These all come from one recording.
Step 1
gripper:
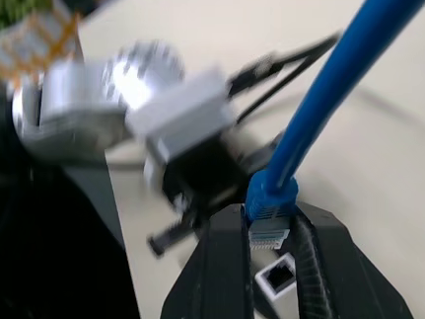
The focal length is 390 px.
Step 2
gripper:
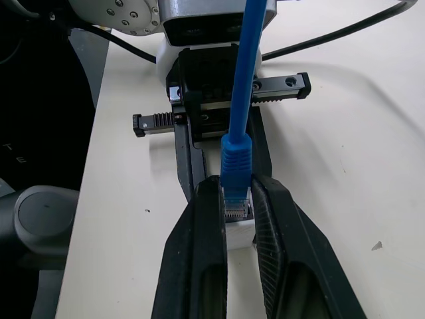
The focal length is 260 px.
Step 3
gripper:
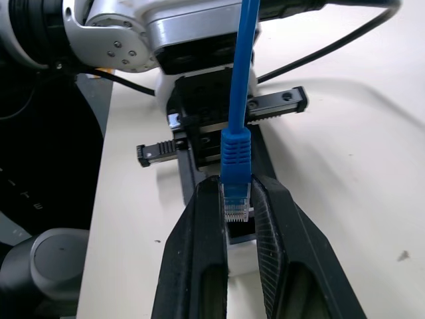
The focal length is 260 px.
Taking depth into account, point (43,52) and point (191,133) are 5 inches apart.
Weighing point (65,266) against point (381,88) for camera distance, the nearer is point (381,88).
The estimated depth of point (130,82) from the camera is 10 inches.
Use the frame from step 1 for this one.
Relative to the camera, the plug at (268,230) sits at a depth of 4 inches.
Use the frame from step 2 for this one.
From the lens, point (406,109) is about 8 inches away.
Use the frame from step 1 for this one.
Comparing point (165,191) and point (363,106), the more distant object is point (363,106).
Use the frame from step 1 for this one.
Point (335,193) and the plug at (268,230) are 7 inches apart.
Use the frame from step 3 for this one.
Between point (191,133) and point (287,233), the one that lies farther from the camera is point (191,133).
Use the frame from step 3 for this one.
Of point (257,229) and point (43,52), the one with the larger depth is point (43,52).
